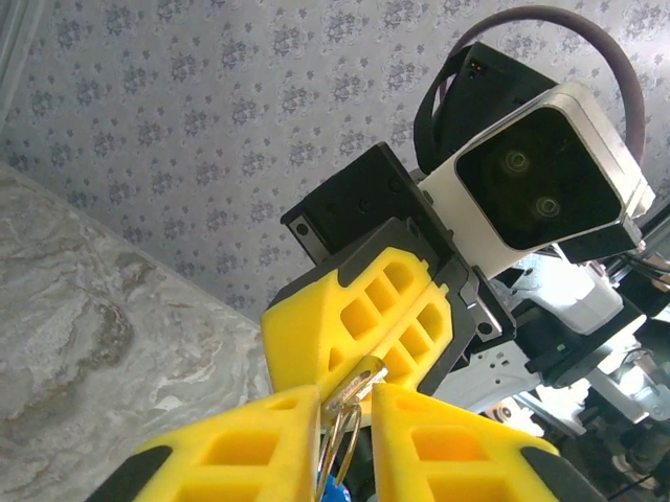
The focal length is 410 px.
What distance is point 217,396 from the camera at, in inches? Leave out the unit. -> 23
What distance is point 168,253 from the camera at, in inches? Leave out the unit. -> 31
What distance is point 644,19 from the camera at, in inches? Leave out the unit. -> 23
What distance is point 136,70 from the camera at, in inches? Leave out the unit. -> 26
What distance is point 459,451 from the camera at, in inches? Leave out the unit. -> 3
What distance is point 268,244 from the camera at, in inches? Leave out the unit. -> 30
